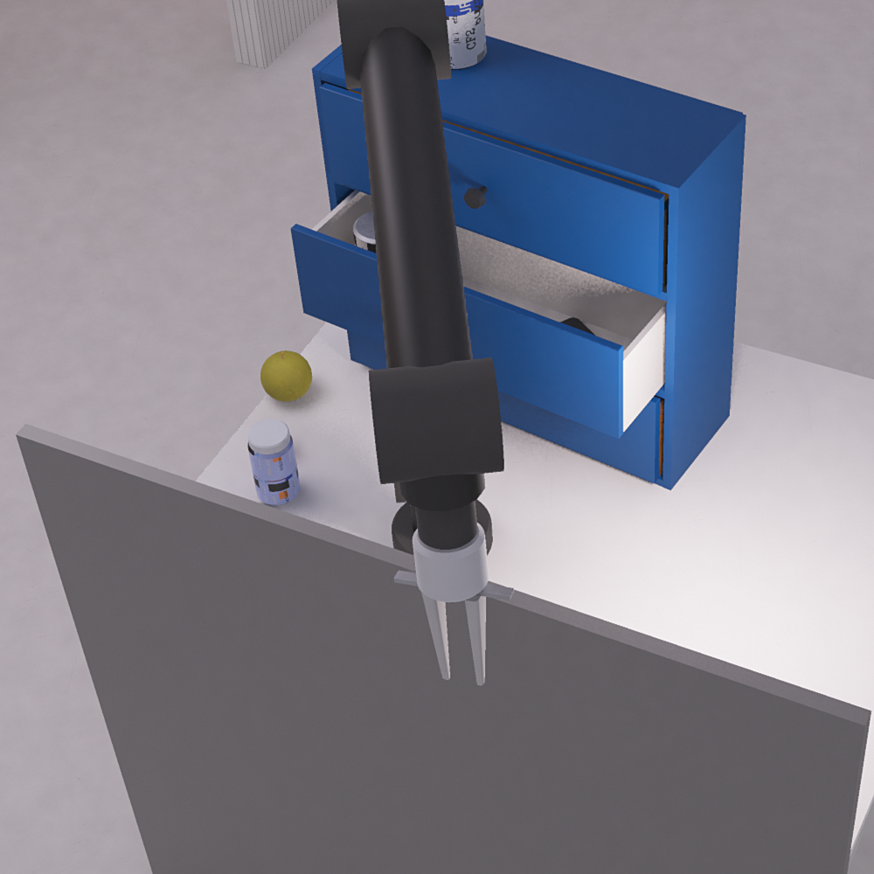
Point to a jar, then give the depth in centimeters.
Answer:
(273, 461), 246.0 centimeters

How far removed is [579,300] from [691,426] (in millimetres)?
223

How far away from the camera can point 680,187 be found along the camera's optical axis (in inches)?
84.69

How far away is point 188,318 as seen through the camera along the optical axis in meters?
3.777

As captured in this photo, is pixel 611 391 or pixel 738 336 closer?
pixel 611 391

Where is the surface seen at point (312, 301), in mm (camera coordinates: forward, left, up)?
(2509, 167, 181)

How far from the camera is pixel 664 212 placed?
86.33 inches

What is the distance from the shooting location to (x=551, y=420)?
99.49 inches

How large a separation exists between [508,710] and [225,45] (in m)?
2.808

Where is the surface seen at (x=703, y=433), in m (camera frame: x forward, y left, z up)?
(2.520, -0.359, 0.005)

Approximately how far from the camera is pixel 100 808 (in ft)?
9.603

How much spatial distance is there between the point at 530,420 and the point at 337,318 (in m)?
0.300

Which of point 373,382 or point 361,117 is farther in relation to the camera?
point 361,117

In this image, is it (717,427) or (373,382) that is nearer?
(373,382)

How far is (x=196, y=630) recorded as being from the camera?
2276 mm

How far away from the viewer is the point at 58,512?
2.246 m

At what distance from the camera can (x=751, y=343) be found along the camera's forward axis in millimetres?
3607

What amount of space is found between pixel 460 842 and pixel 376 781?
0.420ft
